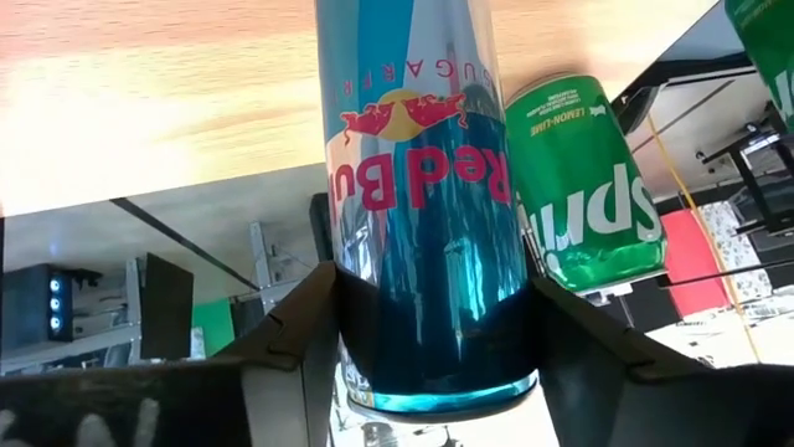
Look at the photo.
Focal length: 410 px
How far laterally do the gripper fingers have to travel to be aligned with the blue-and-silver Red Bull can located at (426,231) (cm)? Left 0.5 cm
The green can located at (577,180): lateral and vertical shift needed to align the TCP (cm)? Right 8.0 cm, up 0.4 cm
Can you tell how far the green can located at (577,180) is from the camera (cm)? Around 21.1 cm
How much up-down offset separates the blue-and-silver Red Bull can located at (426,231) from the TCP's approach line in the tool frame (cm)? Up 2.3 cm
